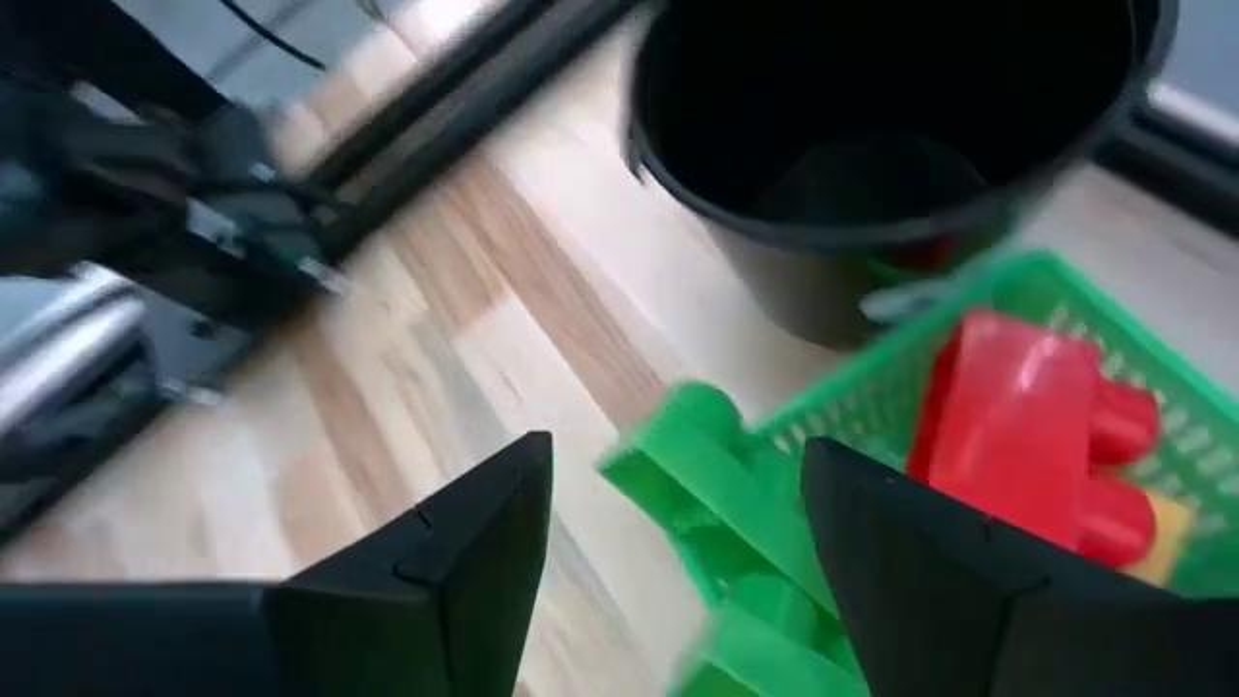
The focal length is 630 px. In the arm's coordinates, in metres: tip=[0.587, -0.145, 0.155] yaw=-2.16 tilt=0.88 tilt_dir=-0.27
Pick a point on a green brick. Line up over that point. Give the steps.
Green brick: at (721, 508)
Going straight down, the gripper lands at: (757, 533)
Gap right in the image ≈ -0.009 m
Gap up in the image ≈ 0.006 m
Image right, in the arm's axes = (cos(yaw), sin(yaw)) = (cos(-2.16), sin(-2.16)) = (-0.556, -0.831)
Image up, in the arm's axes = (-sin(yaw), cos(yaw)) = (0.831, -0.556)
Move = gap right * image right + gap up * image up = -0.009 * (-0.556, -0.831) + 0.006 * (0.831, -0.556) = (0.010, 0.004) m
New position = tip + move = (0.587, -0.145) + (0.010, 0.004) = (0.597, -0.141) m
Length of the move = sqrt(0.010^2 + 0.004^2) = 0.011 m
Lined up before the move (within 0.02 m)? 0.011 < 0.02, so yes
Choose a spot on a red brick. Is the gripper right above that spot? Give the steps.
Red brick: at (1017, 430)
Going straight down, the gripper lands at: (757, 533)
Gap right in the image ≈ 0.072 m
Gap up in the image ≈ 0.024 m
Image right, in the arm's axes = (cos(yaw), sin(yaw)) = (cos(-2.16), sin(-2.16)) = (-0.556, -0.831)
Image up, in the arm's axes = (-sin(yaw), cos(yaw)) = (0.831, -0.556)
Move = gap right * image right + gap up * image up = 0.072 * (-0.556, -0.831) + 0.024 * (0.831, -0.556) = (-0.020, -0.073) m
New position = tip + move = (0.587, -0.145) + (-0.020, -0.073) = (0.567, -0.218) m
Length of the move = sqrt((-0.020)^2 + (-0.073)^2) = 0.076 m
Lined up (within 0.02 m)? 0.076 >= 0.02, so no
